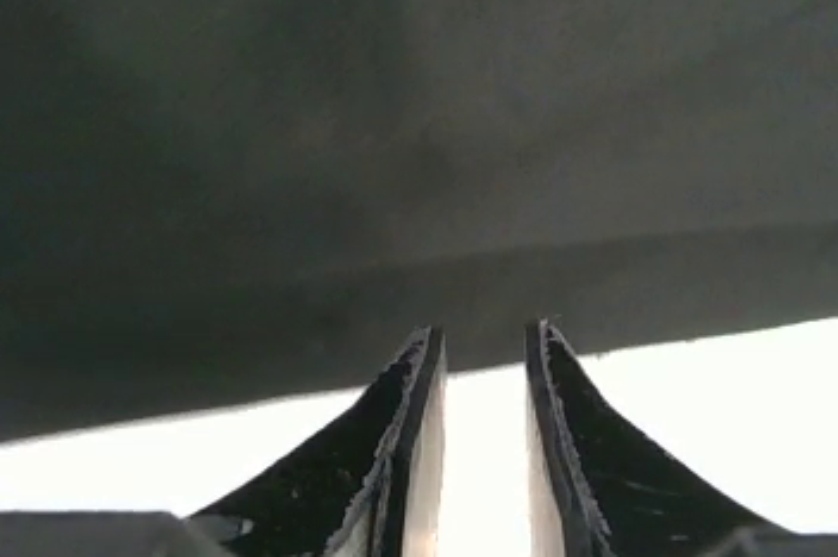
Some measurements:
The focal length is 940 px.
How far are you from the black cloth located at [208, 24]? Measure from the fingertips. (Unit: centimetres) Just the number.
6.9
